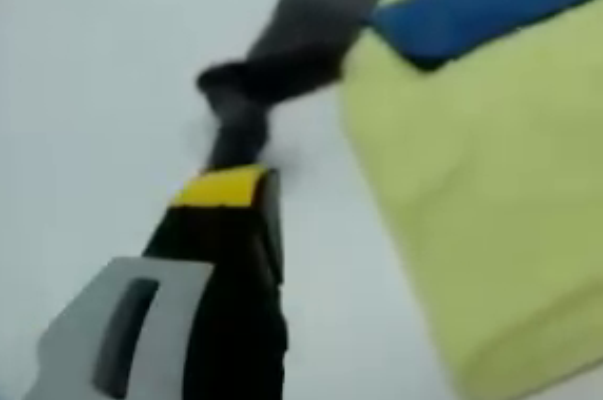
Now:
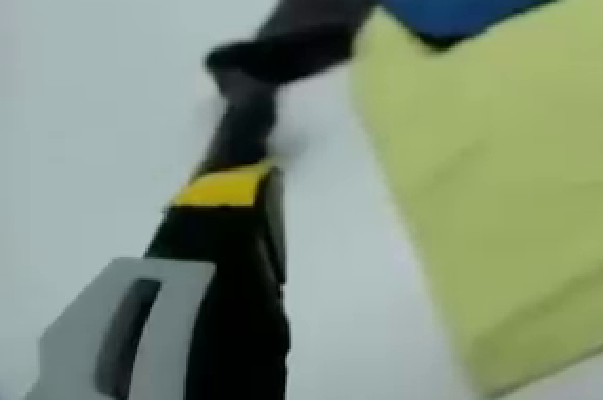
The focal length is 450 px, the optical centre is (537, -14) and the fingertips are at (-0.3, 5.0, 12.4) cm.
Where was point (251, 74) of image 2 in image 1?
[242, 94]
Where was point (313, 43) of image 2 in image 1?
[302, 64]
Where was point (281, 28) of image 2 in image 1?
[271, 48]
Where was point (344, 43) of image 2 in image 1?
[334, 64]
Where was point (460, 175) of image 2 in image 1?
[450, 195]
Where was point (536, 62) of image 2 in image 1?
[525, 82]
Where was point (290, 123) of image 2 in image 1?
[281, 143]
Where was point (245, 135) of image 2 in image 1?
[237, 154]
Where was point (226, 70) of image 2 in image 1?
[218, 89]
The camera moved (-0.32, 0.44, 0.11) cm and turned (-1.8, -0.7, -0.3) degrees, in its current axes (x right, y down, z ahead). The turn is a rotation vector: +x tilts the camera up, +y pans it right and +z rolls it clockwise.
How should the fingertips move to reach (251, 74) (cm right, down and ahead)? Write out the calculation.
In image 1: (242, 94)
Lens distortion: too large to triangulate
Estimated depth ≈ 25.8 cm
Right of the camera ≈ -19.5 cm
Down from the camera ≈ 6.1 cm
From the fingertips = (right, down, depth) − fingertips = (-19.5, 6.1, 25.8) − (-0.3, 5.0, 12.4) = (-19.2, 1.1, 13.4) cm
Between the fingers? no
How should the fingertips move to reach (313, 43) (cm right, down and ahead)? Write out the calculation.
In image 1: (302, 64)
Lens distortion: too large to triangulate
Estimated depth ≈ 29.3 cm
Right of the camera ≈ -16.1 cm
Down from the camera ≈ 4.1 cm
From the fingertips = (right, down, depth) − fingertips = (-16.1, 4.1, 29.3) − (-0.3, 5.0, 12.4) = (-15.8, -0.9, 16.9) cm
Between the fingers? no
